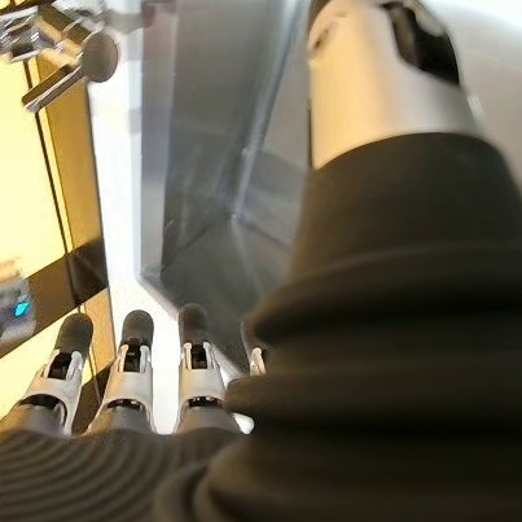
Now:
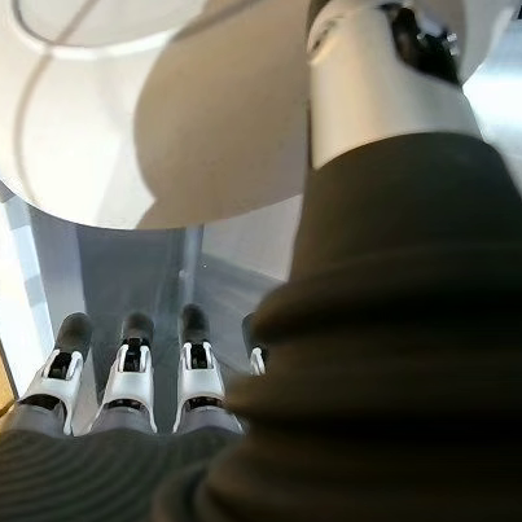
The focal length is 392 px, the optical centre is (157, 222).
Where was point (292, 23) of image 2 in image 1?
out of view
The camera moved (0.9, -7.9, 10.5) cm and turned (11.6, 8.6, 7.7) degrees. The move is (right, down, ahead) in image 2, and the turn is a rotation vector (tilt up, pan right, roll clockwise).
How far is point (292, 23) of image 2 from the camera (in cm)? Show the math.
Same point in image 1: out of view, so can't triangulate
Estimated depth ≈ 9.3 cm
